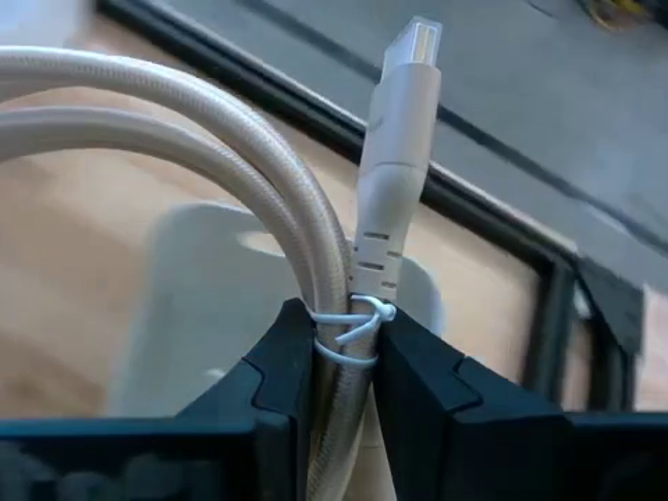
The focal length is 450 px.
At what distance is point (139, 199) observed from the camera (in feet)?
0.91

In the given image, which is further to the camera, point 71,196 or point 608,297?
point 608,297

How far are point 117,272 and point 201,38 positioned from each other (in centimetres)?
17.9

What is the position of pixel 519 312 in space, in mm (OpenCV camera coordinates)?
(139, 46, 352)

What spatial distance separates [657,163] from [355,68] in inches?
60.89

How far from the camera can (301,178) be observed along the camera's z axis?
3.74 inches

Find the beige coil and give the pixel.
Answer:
(114, 132)

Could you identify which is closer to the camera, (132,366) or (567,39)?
(132,366)

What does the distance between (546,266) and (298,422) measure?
1.147 feet

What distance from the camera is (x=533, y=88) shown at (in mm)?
2019

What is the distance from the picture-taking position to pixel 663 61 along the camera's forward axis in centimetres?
252.6

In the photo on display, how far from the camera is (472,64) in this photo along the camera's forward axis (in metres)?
1.92

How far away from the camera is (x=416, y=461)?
74 millimetres

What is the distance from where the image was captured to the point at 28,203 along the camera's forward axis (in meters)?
0.25

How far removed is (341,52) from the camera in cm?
149.2

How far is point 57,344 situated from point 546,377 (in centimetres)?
31.0

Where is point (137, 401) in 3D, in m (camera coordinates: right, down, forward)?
(-0.102, 0.078, 0.230)

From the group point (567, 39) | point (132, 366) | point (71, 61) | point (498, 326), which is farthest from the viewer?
point (567, 39)
